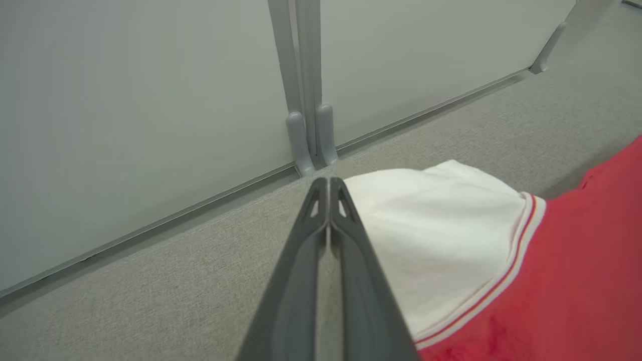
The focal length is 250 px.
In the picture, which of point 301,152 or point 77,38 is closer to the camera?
point 77,38

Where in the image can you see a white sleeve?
[431, 240]

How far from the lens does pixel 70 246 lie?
510 mm

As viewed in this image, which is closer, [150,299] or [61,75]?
[150,299]

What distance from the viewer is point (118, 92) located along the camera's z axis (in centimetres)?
34.6

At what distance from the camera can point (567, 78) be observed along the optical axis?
0.41m

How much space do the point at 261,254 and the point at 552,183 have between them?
32.8cm

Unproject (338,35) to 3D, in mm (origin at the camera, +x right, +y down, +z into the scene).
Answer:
(31, -241, 426)

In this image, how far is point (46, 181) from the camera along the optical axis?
1.274 feet

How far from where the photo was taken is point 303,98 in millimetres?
501

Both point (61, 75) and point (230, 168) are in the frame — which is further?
point (230, 168)

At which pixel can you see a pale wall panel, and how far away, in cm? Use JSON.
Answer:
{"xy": [125, 100], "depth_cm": 35.8}

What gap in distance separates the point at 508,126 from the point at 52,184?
73.4 cm

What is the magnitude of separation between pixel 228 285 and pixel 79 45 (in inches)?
13.63

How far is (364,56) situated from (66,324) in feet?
1.82

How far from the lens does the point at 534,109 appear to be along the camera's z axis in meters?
0.37

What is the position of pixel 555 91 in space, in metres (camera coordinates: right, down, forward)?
(0.398, -0.140, 0.400)

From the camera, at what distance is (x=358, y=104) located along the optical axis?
0.58 m

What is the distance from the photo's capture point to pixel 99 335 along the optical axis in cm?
19.3
